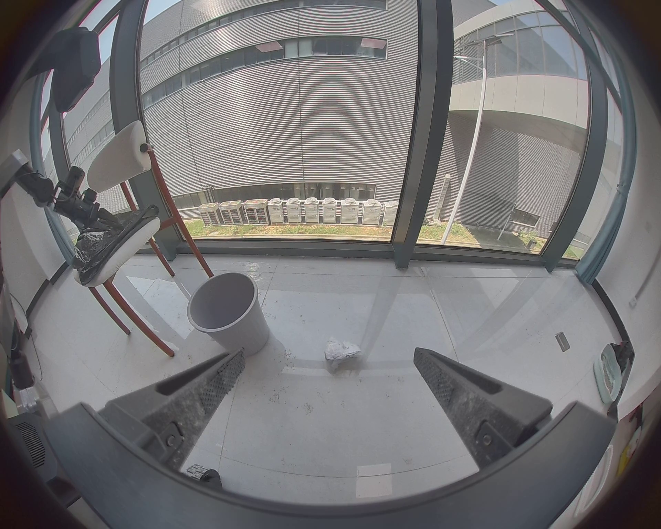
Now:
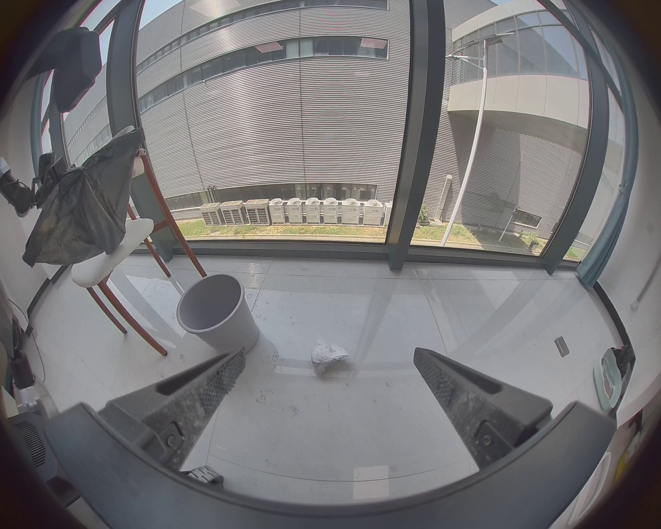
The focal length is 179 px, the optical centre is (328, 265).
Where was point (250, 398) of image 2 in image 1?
[263, 397]
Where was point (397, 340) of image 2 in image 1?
[405, 336]
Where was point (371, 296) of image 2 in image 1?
[378, 294]
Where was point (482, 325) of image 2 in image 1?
[485, 321]
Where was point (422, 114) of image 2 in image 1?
[430, 117]
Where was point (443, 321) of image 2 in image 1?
[448, 317]
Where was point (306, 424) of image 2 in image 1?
[321, 421]
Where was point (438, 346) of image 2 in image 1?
[443, 343]
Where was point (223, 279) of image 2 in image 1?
[235, 277]
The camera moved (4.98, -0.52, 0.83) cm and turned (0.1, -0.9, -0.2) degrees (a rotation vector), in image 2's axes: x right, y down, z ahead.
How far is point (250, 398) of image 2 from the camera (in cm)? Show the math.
Same point in image 1: (263, 397)
Lens distortion: too large to triangulate
Estimated depth ~ 46.9 cm
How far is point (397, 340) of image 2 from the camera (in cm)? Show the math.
Same point in image 1: (405, 336)
Lens distortion: too large to triangulate
Estimated depth ~ 63.0 cm
